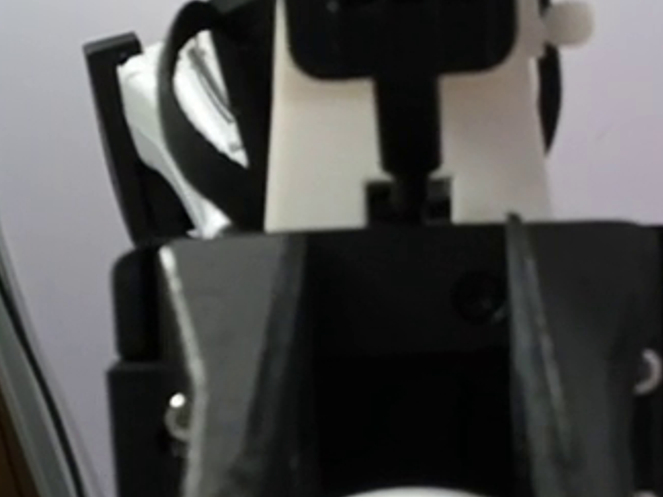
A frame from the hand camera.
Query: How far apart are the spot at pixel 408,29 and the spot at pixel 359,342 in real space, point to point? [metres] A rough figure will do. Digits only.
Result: 0.05
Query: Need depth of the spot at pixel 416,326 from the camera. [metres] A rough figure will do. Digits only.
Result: 0.16
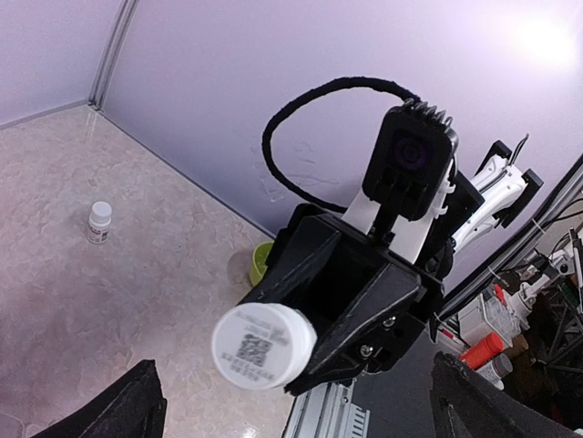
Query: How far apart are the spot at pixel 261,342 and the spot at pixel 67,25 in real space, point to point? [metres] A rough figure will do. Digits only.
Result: 0.73
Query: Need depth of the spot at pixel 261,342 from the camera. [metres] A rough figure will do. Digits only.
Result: 0.08
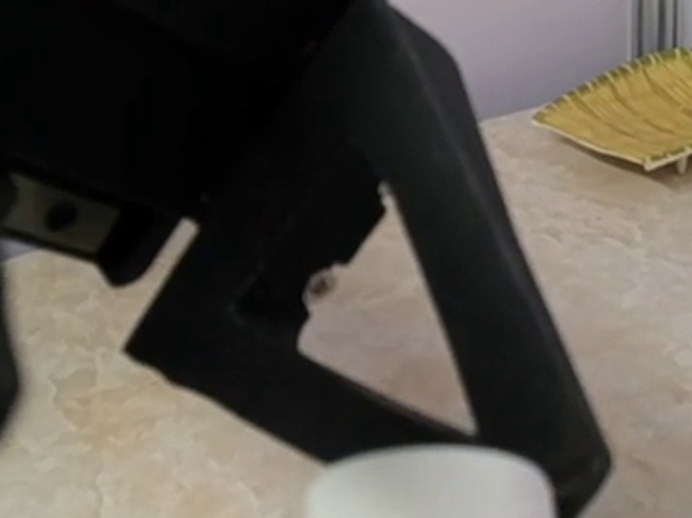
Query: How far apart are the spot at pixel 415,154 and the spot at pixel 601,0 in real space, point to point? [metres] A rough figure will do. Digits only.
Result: 0.83
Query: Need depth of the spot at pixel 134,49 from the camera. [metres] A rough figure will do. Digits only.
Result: 0.13
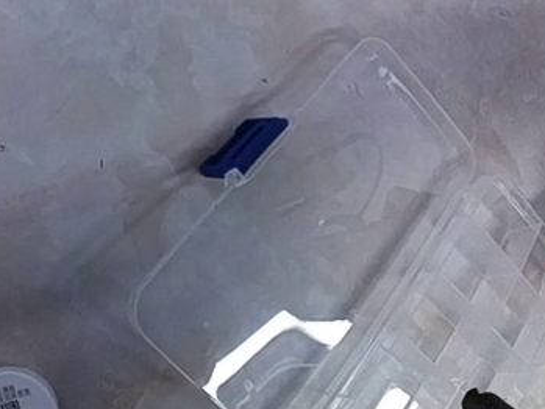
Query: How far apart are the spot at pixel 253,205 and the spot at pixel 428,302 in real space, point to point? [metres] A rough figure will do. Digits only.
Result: 0.07
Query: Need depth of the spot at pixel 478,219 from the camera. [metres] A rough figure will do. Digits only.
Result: 0.21
